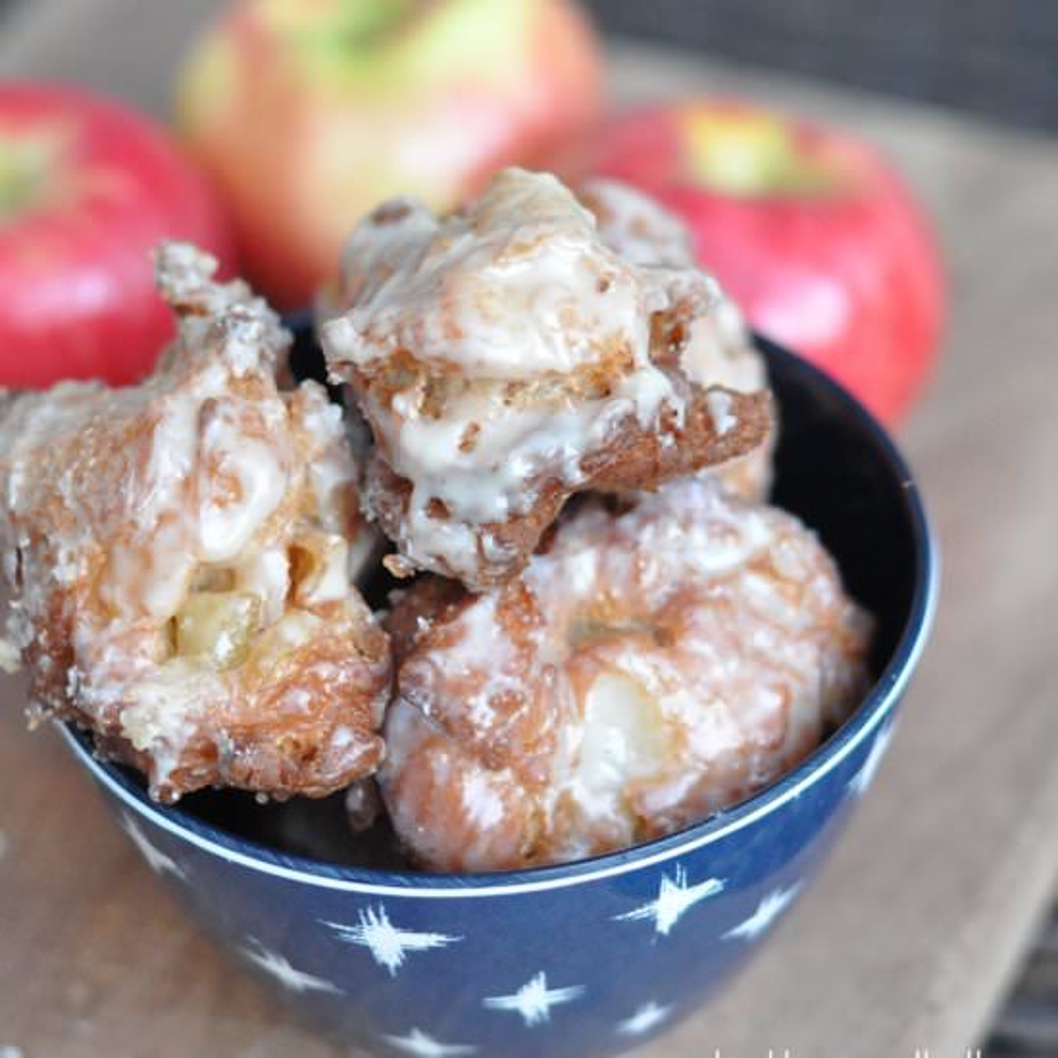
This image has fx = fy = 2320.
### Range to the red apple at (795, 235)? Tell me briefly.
The camera is 47.0 cm from the red apple at (795, 235).

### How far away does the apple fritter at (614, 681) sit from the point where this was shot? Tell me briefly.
Around 30.8 cm.

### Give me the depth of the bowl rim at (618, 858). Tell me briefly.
It's about 29.2 cm away.

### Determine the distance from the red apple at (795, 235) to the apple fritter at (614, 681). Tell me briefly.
Best guess: 18.6 cm.

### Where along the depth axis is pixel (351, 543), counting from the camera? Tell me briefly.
I'd estimate 30.5 cm.

